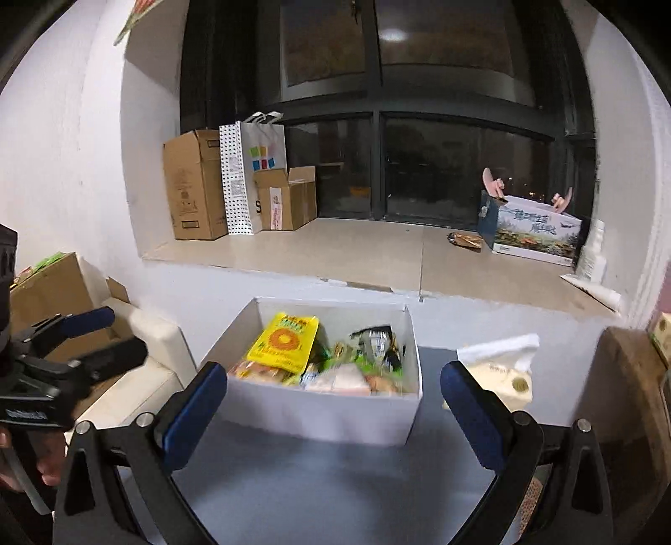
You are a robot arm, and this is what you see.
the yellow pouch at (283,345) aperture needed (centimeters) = 8
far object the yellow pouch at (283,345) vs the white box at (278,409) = yellow pouch
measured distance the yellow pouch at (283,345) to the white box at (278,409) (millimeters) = 101
